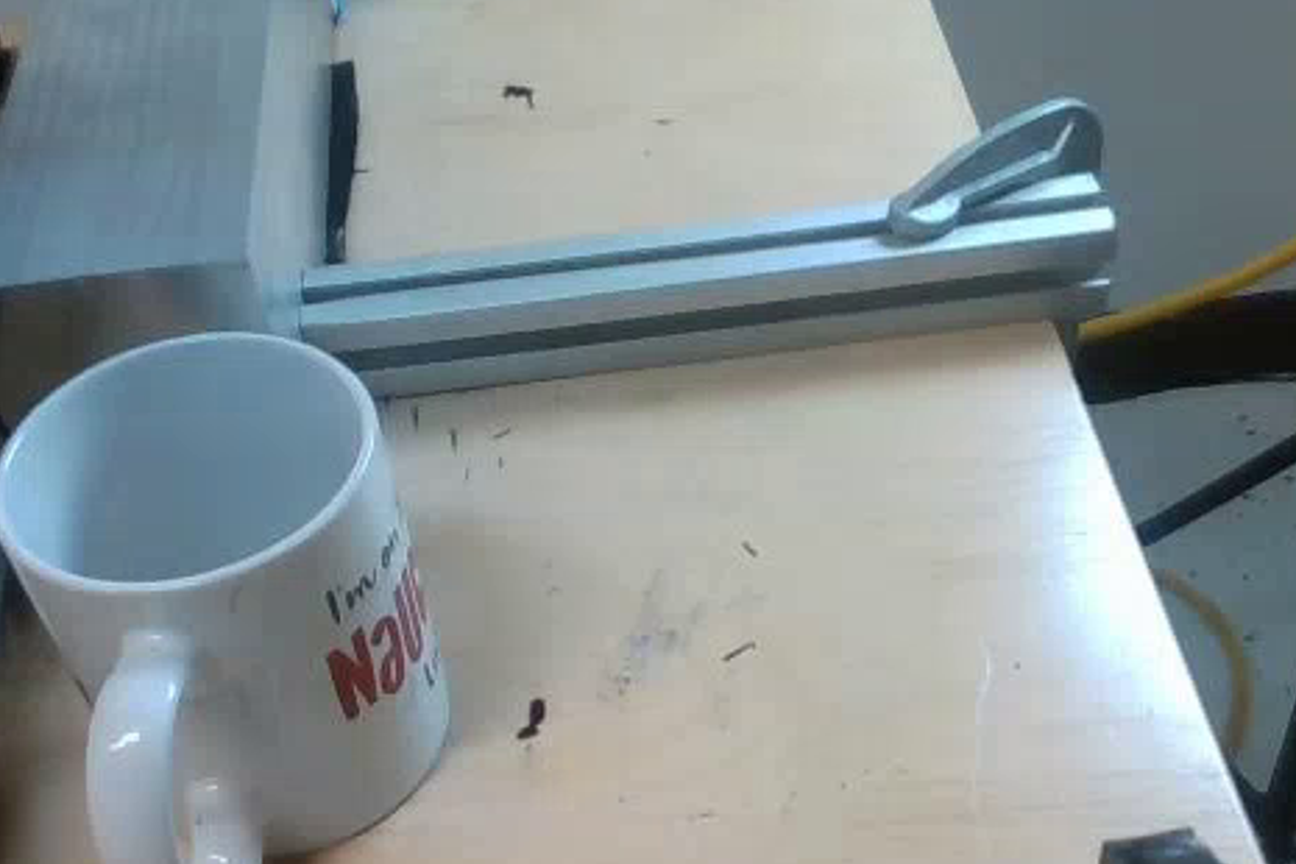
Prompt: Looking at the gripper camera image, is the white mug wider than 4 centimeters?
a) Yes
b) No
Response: a

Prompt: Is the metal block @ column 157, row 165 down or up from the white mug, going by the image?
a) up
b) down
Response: a

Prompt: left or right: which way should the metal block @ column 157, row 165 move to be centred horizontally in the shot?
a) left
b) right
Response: b

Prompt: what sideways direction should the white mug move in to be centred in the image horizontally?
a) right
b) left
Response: a

